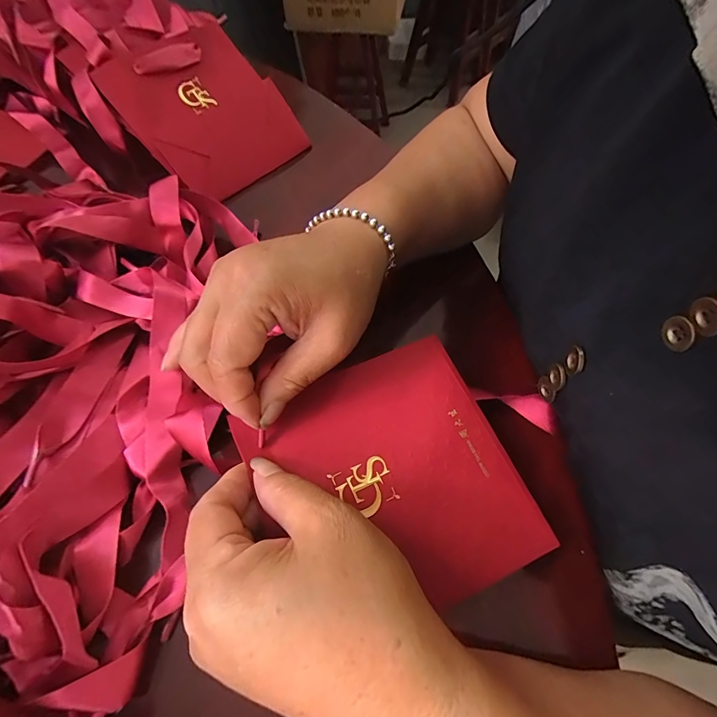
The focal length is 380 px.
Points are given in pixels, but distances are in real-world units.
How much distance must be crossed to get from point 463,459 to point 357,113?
1.868 m

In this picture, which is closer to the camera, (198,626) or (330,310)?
(198,626)

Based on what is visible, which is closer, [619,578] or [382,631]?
[382,631]

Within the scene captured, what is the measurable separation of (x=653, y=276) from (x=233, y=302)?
188mm

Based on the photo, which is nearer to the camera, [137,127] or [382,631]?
[382,631]

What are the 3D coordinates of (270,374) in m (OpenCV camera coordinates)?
(-0.045, 0.008, 0.197)

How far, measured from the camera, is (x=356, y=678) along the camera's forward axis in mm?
113

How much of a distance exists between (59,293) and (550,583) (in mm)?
363

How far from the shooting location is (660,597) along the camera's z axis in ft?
0.668

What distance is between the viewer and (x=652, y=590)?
0.201 m

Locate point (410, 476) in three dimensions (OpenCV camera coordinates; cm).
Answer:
(2.8, 6.2, 19.9)

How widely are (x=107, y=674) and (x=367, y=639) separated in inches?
5.63

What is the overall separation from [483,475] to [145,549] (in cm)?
19.8

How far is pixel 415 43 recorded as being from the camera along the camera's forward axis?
2.165 m

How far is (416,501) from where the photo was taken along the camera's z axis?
0.637 ft

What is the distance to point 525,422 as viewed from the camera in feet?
0.840

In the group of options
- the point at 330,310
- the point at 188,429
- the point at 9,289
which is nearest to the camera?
the point at 330,310

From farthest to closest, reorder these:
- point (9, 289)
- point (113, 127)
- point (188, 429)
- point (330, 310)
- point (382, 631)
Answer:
point (113, 127) > point (9, 289) > point (188, 429) > point (330, 310) > point (382, 631)

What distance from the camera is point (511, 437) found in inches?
10.05

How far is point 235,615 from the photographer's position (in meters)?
0.120

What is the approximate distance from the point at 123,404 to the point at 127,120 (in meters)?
0.269

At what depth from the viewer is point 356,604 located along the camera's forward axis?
0.121 meters

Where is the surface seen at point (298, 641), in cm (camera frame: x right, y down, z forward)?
(-1.8, 8.6, 11.6)
